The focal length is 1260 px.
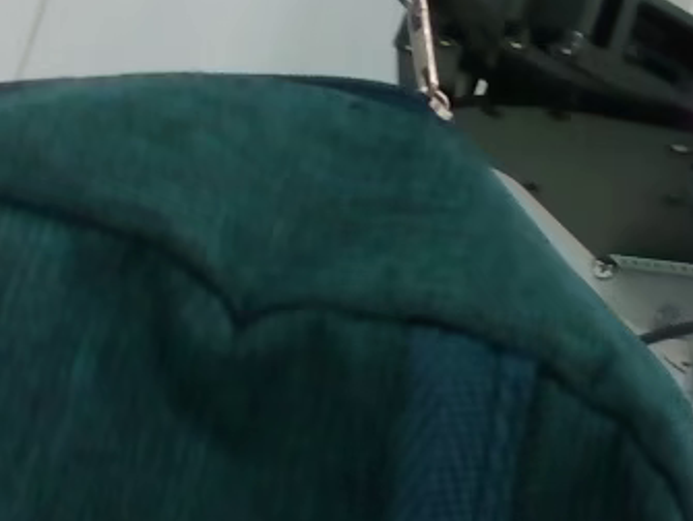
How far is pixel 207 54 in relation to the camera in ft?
2.684

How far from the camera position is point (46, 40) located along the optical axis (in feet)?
2.135

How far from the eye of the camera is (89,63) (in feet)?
2.290

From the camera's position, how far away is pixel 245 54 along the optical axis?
2.846 ft

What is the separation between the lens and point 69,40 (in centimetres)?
66.9

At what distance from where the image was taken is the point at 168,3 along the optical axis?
74.4 cm

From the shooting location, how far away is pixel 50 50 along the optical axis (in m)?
0.659
